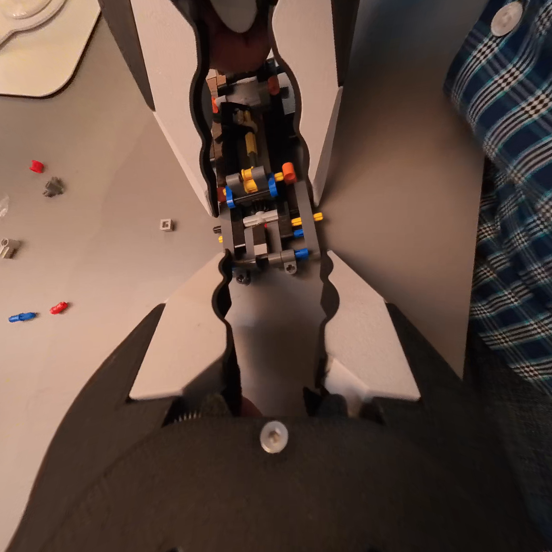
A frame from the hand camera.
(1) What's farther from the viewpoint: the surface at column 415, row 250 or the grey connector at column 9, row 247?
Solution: the grey connector at column 9, row 247
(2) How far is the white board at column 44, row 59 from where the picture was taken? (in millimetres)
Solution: 226 mm
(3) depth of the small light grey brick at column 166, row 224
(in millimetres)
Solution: 173 mm
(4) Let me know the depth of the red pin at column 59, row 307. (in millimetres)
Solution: 168 mm
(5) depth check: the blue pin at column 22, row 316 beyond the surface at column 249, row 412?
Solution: yes
